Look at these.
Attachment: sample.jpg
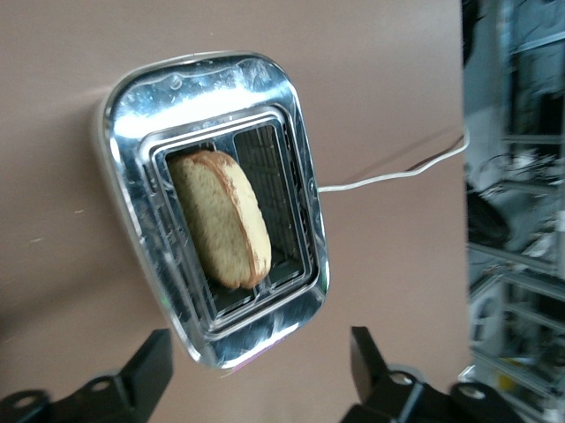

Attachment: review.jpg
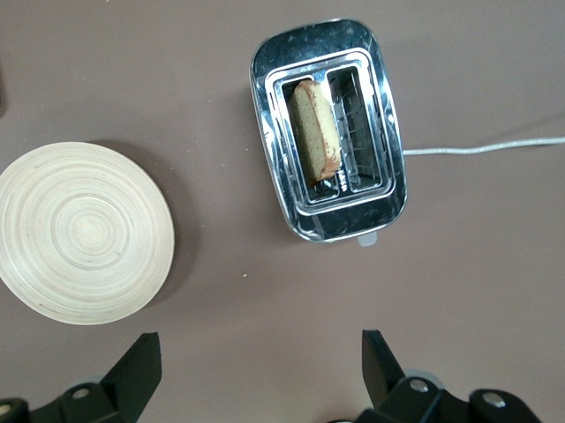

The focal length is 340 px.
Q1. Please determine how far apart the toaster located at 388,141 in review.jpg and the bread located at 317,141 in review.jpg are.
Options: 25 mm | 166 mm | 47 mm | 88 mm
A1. 88 mm

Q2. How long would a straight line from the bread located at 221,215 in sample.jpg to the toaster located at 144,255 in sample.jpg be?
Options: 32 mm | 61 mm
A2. 61 mm

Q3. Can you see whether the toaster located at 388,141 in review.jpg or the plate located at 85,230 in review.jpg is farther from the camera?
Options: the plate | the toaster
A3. the plate

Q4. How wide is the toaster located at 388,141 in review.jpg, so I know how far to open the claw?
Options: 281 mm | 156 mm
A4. 156 mm

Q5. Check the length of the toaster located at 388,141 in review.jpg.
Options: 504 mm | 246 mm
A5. 246 mm

